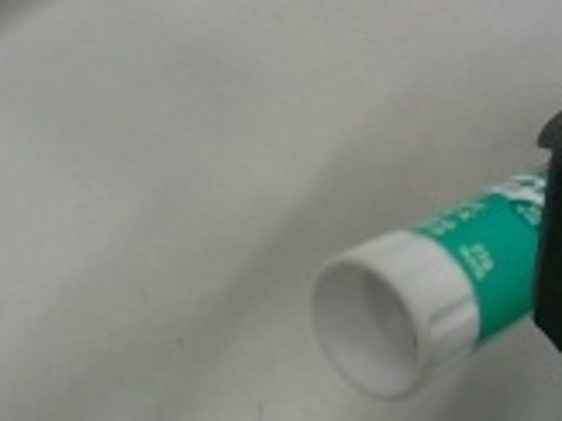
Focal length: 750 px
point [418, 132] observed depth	28.2 cm
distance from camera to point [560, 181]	9.4 cm
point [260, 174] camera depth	24.6 cm
